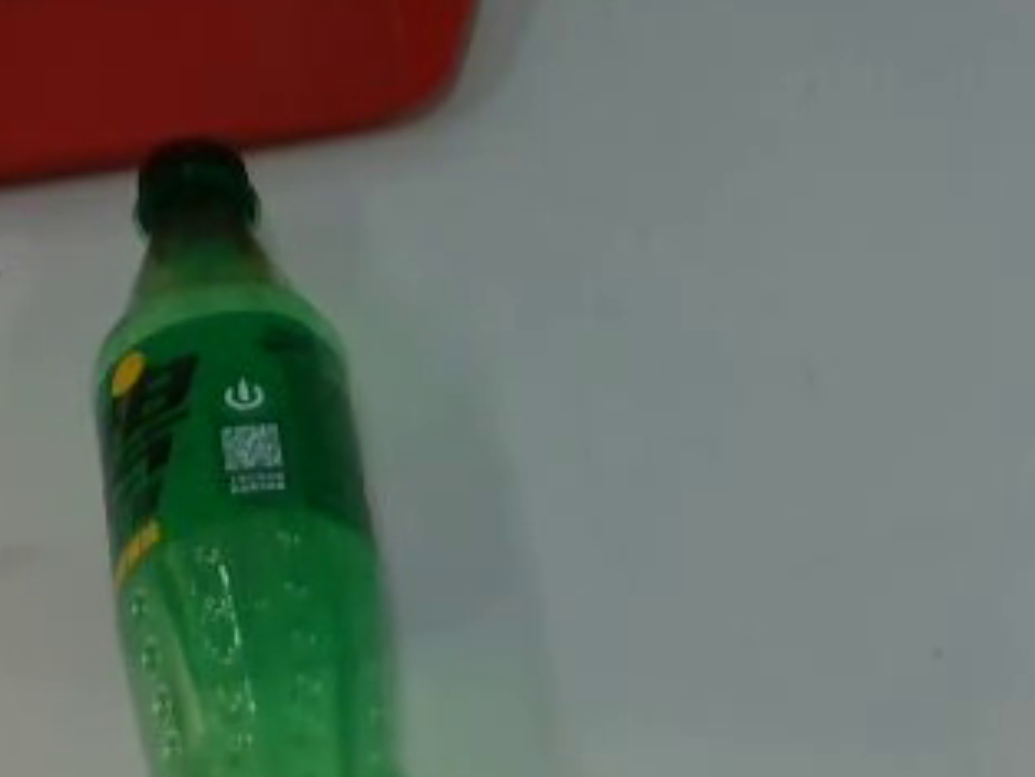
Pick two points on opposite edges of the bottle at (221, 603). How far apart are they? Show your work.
Physical size ≈ 5.5 cm
Edge pixels: (118, 611), (382, 592)
Size in the image = sqrt((382 - 118)^2 + (611 - 592)^2) = 265 px
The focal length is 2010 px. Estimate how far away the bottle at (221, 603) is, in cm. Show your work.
Depth = focal length * physical size / size in the image = 2010 * 5.5 / 265 = 41.7 cm
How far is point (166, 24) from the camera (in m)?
0.611
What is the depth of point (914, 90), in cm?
58.4
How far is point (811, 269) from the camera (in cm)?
54.0
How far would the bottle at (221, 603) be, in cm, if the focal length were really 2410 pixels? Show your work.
Depth = focal length * physical size / size in the image = 2410 * 5.5 / 265 = 50.0 cm
